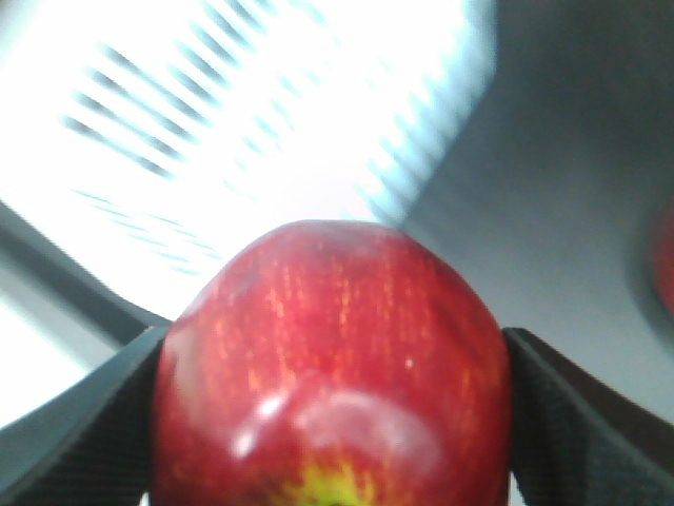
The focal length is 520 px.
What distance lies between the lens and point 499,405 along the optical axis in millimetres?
89

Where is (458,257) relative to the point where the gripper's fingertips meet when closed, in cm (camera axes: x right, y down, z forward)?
(8.2, -1.5, 23.7)

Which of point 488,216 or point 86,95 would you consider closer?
point 86,95

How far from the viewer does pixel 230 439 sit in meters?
0.082

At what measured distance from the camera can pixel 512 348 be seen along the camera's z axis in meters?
0.115

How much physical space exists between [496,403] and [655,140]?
321 mm

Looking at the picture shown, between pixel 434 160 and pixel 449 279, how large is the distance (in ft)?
0.875

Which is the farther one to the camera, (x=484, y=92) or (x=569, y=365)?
(x=484, y=92)

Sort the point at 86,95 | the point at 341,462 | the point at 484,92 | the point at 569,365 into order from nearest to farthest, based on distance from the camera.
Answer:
1. the point at 341,462
2. the point at 569,365
3. the point at 86,95
4. the point at 484,92

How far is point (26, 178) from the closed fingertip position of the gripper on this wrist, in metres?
0.241

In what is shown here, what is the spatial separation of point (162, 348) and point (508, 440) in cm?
6.9

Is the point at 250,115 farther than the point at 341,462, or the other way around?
the point at 250,115

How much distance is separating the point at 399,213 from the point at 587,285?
12.7 centimetres

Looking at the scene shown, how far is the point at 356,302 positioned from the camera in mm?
99

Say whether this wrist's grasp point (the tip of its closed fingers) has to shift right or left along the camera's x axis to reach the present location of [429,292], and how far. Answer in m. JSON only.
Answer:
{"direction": "right", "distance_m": 0.018}

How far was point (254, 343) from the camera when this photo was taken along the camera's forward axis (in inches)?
3.58

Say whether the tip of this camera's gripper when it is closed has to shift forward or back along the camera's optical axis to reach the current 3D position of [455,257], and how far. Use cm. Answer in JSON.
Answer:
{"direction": "forward", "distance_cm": 23.8}

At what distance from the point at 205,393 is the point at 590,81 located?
364 mm

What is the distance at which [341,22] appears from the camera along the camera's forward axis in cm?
35.6

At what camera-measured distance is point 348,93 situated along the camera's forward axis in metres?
0.353

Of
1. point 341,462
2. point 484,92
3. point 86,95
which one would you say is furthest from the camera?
point 484,92

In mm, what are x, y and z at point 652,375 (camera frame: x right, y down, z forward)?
(182, 81, 307)

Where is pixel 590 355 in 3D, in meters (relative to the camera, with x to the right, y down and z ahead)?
(0.152, 0.072, 0.320)

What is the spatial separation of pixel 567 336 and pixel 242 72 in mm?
267

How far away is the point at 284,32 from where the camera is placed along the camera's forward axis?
0.352 m

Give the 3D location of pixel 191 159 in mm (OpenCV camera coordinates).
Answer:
(-101, -53, 362)

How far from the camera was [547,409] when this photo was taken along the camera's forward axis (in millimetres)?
89
